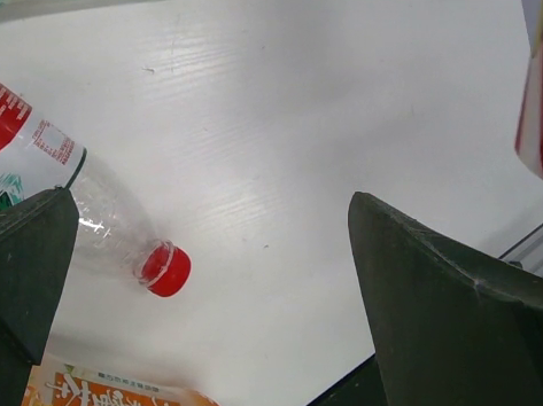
Input: Taking horizontal pixel position as a number rising toward the right, does the yellow bottle at (68,390) score higher than the red cap at (167,270)? Format: JSON
Output: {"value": "no"}
Input: If y increases upward from the bottom of the image, is the y of the red cap at (167,270) minus the y of the yellow bottle at (68,390) negative or positive? Format: JSON
Output: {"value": "positive"}
Input: If a robot told to pick up whichever of the red cap at (167,270) or the yellow bottle at (68,390) is on the left grabbed the wrong one, which did it grab? Format: JSON
Output: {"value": "the red cap"}
